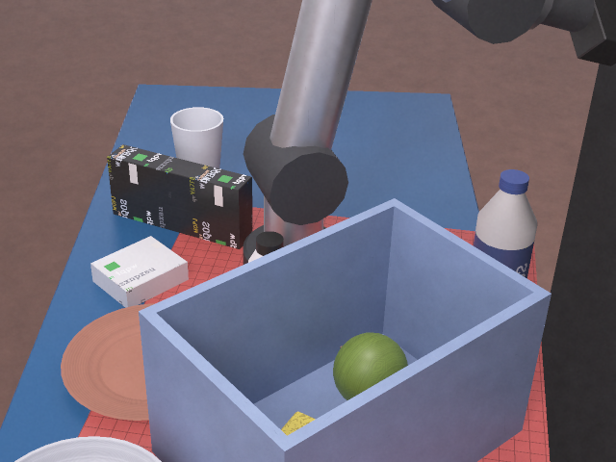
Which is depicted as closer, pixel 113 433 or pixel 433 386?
pixel 433 386

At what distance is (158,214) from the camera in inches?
46.74

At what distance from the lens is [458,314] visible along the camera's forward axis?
0.92 metres

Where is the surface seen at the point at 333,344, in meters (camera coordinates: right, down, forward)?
(0.027, 0.119, 0.977)

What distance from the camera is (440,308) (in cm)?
93.5

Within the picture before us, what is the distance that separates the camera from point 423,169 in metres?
1.34

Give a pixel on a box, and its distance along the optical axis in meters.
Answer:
(140, 271), 1.072 meters

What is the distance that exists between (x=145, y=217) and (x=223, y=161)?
19.0cm

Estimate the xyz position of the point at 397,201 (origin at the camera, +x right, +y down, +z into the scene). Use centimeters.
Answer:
(9.0, -3.0, 94.4)

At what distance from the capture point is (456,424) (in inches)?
32.23

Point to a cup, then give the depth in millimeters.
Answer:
(199, 141), 1193 millimeters

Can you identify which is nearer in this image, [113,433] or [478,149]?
[113,433]

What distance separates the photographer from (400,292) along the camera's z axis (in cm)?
97.7

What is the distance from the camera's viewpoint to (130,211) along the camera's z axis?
120.5 cm

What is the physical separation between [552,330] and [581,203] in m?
0.29

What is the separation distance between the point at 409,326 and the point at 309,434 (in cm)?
33.2

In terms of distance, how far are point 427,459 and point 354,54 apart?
0.42m

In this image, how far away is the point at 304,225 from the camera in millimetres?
1059

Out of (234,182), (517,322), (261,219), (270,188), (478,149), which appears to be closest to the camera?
(517,322)
